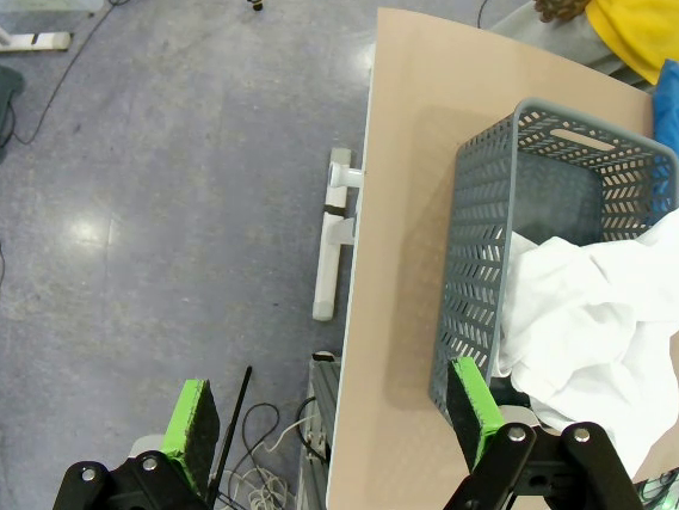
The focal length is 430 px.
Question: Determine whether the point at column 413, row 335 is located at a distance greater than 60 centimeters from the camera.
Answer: No

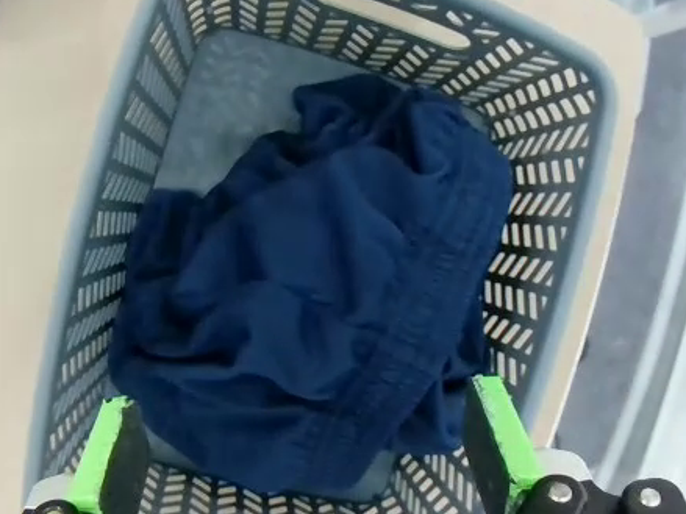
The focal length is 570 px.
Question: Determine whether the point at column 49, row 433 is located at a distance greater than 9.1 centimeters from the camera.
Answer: Yes

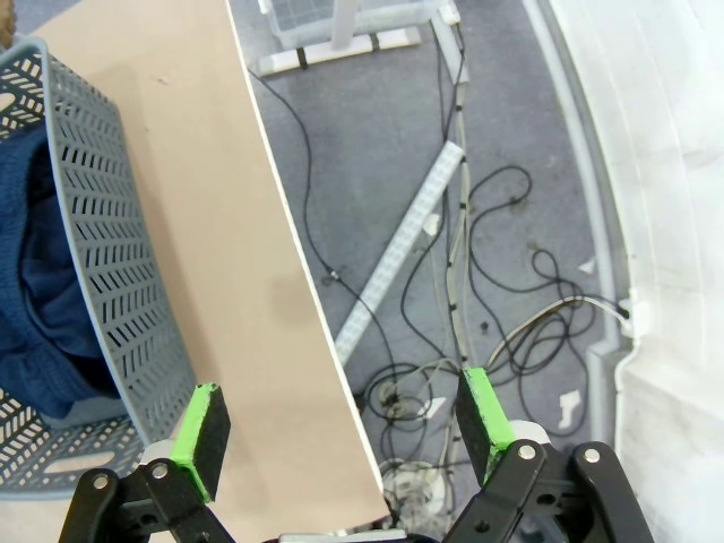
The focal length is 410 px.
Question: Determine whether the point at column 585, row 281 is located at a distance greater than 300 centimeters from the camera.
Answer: No

